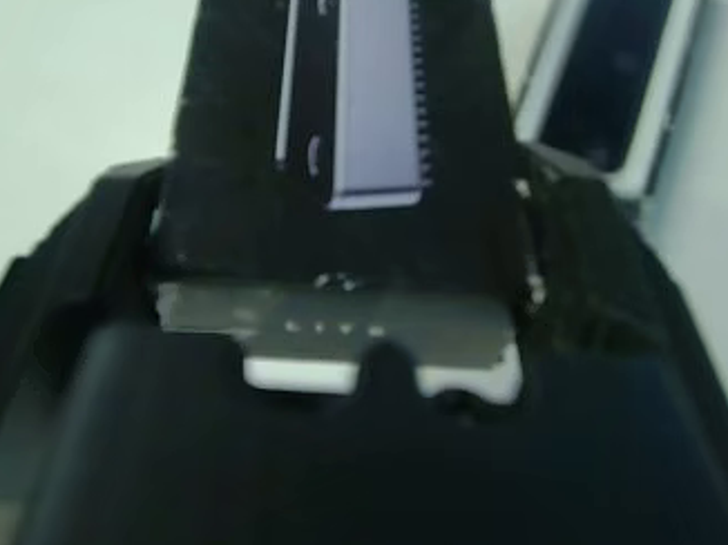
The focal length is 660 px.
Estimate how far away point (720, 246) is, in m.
0.219
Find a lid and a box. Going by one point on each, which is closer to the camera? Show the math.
Lid: pixel (340, 63), depth ≈ 11.2 cm
Box: pixel (550, 54), depth ≈ 24.2 cm
Compare the depths: 11.2 < 24.2
Answer: lid
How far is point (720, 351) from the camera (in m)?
0.207
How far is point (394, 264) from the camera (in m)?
0.092
